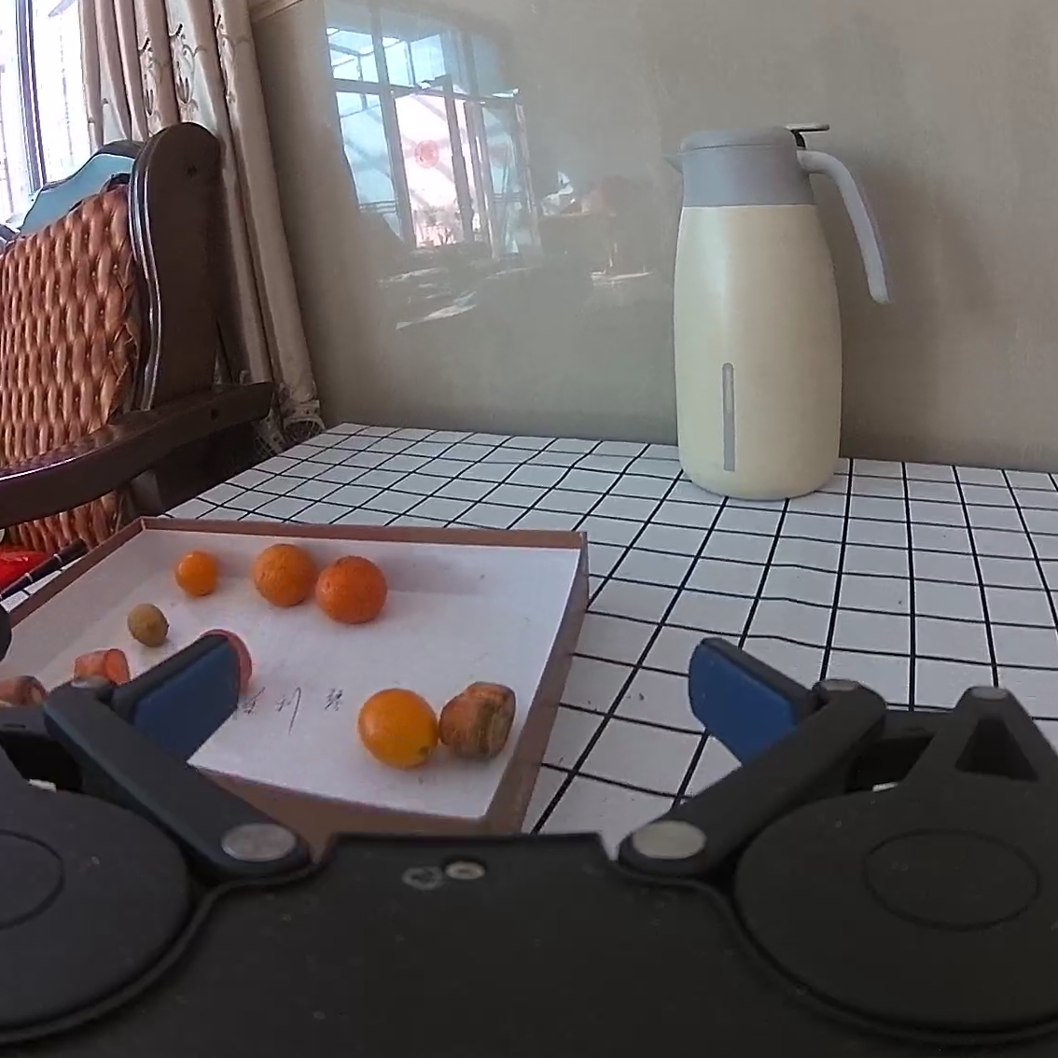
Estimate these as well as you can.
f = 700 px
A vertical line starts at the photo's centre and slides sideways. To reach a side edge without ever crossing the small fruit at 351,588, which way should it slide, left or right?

right

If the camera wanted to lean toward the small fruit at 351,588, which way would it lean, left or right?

left

